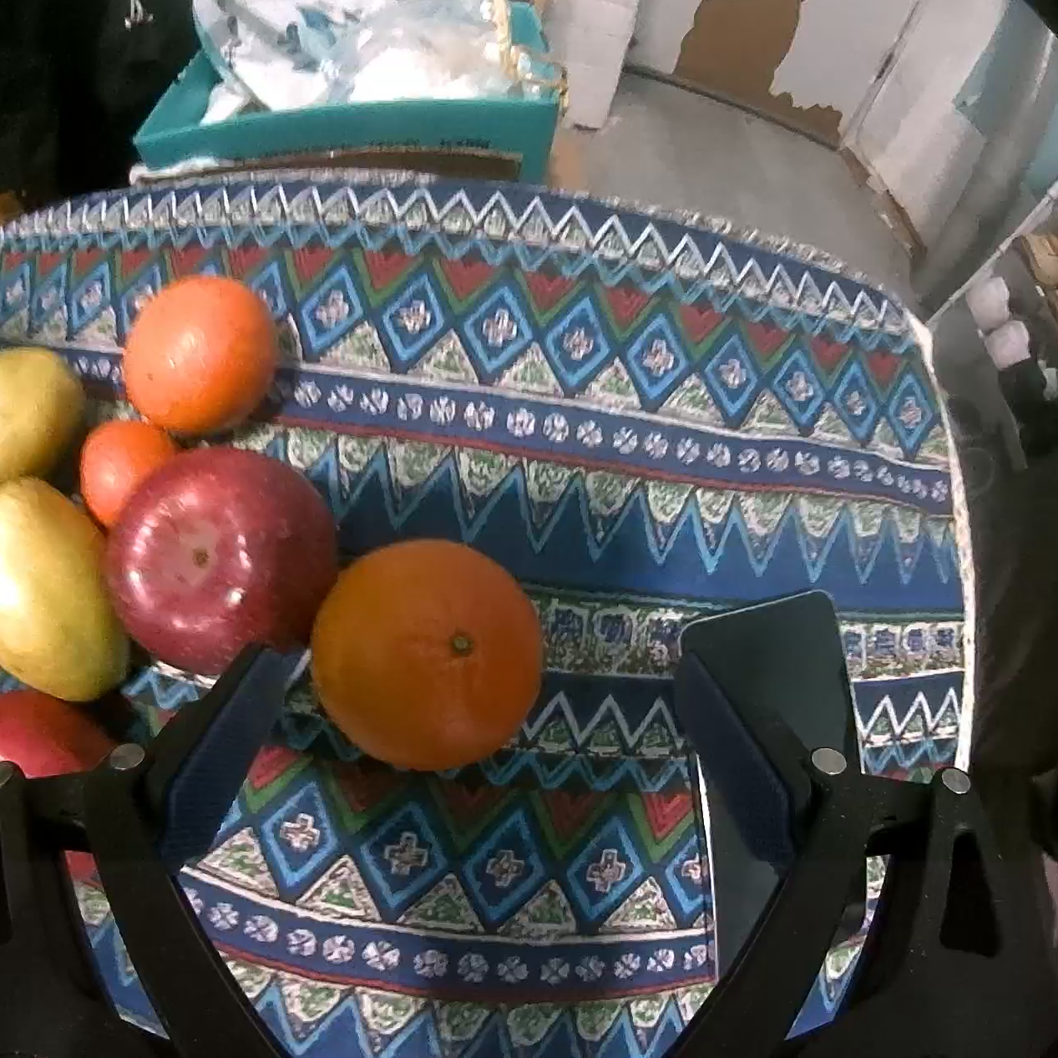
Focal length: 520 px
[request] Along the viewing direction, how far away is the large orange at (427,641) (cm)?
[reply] 11.8 centimeters.
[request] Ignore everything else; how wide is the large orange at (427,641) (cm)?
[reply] 6.1 centimeters.
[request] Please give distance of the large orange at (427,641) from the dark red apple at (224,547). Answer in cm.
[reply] 5.8 centimeters.
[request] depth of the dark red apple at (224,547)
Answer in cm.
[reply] 12.2 centimeters.
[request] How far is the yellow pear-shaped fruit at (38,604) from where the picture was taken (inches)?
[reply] 4.2 inches.
